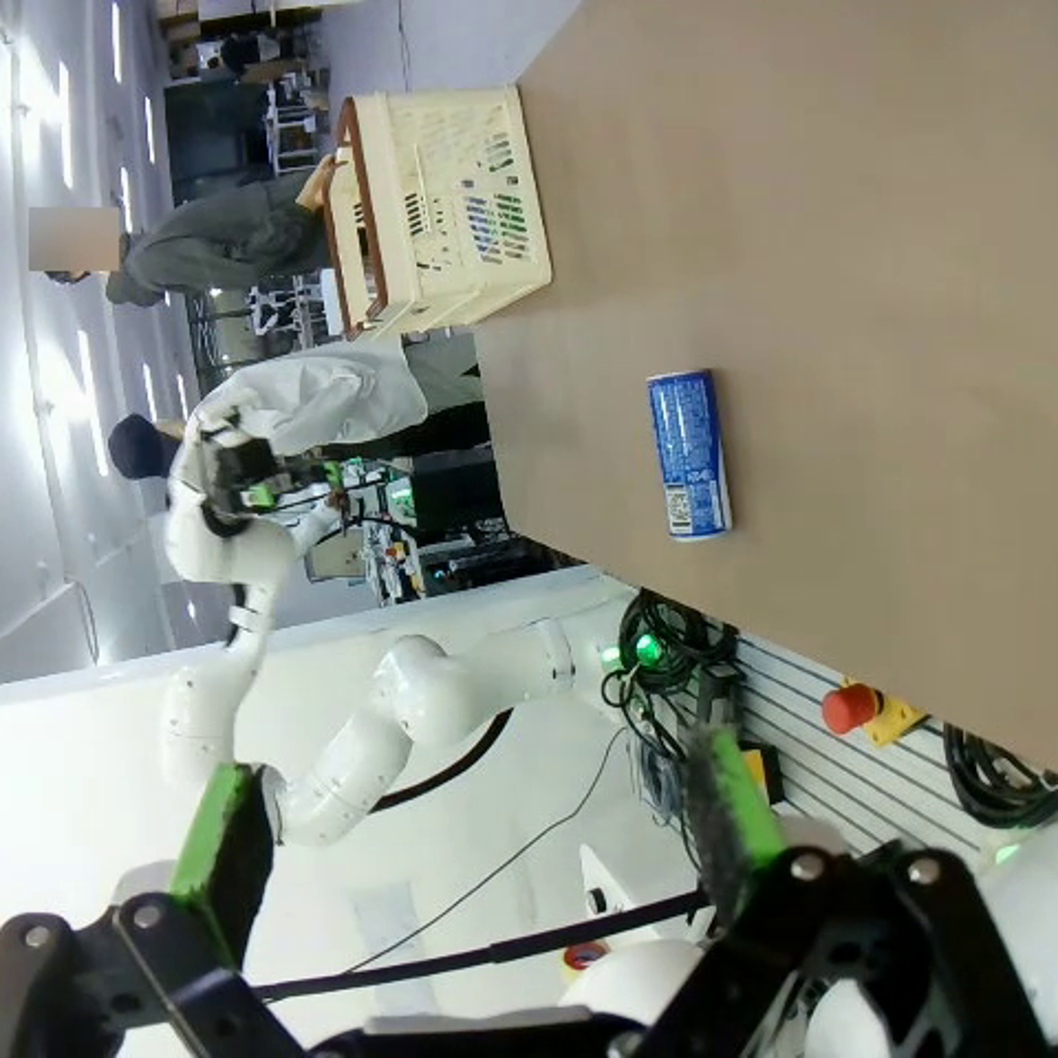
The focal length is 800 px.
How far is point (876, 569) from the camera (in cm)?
47.7
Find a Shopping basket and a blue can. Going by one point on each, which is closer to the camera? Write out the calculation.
Shopping basket: at (446, 199), depth ≈ 84.7 cm
Blue can: at (686, 452), depth ≈ 61.6 cm
Compare the depths: 61.6 < 84.7
Answer: blue can
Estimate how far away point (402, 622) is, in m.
1.859
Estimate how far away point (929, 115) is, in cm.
33.3
